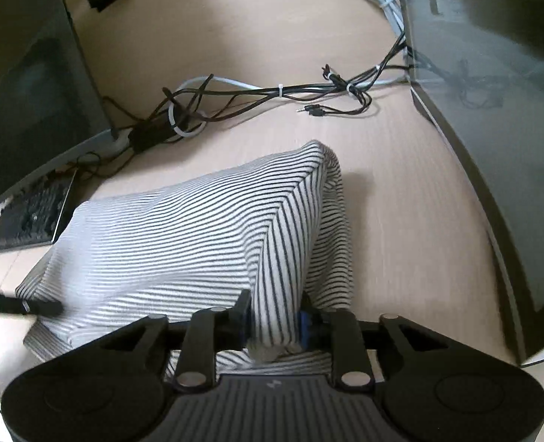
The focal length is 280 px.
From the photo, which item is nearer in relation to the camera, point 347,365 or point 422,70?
point 347,365

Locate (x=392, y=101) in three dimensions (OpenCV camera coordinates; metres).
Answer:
(0.160, -0.163, 0.326)

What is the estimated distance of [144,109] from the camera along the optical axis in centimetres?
47.4

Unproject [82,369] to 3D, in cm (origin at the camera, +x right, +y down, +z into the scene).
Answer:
(-4.7, 3.6, 4.9)

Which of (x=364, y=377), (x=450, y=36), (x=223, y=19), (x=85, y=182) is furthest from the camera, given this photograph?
(x=85, y=182)

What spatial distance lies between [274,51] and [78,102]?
0.933 ft

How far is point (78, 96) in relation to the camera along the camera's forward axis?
0.246 metres

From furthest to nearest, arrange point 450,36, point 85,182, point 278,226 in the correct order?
point 85,182
point 450,36
point 278,226

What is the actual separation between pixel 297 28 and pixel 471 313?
403 mm

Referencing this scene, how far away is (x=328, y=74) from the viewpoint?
37.2 centimetres

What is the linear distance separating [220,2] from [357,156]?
0.313 m

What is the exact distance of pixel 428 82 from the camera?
0.797 ft

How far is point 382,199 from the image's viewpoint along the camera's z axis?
0.214m

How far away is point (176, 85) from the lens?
43.0 cm

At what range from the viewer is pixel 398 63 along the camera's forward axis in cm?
32.3

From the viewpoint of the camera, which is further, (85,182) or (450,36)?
(85,182)

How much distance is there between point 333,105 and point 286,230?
0.284m

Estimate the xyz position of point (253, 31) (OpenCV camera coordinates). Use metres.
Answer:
(-0.029, -0.286, 0.349)

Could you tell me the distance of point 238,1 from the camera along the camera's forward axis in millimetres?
315

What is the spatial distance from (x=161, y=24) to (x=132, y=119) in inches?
8.40

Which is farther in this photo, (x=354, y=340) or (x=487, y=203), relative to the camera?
(x=487, y=203)

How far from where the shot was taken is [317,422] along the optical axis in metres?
0.041

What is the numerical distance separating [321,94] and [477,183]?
0.890 feet
